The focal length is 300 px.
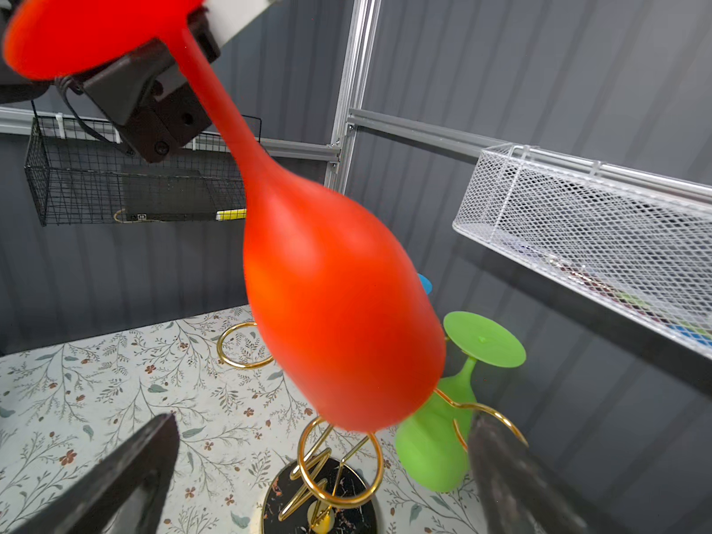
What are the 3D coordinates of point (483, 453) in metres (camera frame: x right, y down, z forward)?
(0.036, 0.051, 0.093)

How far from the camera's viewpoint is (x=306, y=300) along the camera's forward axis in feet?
0.361

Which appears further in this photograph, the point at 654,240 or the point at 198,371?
the point at 198,371

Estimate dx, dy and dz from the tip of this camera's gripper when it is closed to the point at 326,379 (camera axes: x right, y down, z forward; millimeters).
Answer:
(-1, -6, 27)

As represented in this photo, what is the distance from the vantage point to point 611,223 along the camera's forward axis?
0.345 meters

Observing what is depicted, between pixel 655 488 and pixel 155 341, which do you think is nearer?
pixel 655 488

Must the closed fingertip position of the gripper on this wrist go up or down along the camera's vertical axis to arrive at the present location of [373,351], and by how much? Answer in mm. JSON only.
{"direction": "up", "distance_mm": 18}

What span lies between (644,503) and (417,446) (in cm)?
34.2

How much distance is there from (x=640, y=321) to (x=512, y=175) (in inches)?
7.27

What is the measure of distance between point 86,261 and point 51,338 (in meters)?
0.176

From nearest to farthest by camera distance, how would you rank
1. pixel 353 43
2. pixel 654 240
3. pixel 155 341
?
1. pixel 654 240
2. pixel 155 341
3. pixel 353 43

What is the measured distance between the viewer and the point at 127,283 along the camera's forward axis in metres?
0.605

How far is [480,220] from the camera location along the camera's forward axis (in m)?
0.420

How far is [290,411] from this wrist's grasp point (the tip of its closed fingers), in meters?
0.492

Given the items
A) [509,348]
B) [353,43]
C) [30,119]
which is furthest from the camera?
[353,43]

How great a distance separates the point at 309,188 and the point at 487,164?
0.360 metres

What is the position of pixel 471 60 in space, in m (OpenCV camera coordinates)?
(0.195, -0.332, 0.529)

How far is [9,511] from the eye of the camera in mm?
321

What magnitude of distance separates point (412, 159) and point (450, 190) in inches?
4.38

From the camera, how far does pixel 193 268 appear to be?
2.253 feet

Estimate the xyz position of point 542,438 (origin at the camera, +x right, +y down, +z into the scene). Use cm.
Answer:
(29.8, 26.0, 52.8)

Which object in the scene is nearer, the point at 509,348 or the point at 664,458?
the point at 509,348

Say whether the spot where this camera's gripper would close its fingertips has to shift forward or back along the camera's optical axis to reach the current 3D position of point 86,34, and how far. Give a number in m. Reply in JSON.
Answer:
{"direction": "back", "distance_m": 0.034}

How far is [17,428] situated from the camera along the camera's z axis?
0.390 metres

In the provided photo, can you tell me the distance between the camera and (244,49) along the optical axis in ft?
1.829

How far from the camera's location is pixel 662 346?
409mm

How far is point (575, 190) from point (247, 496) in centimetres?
54.0
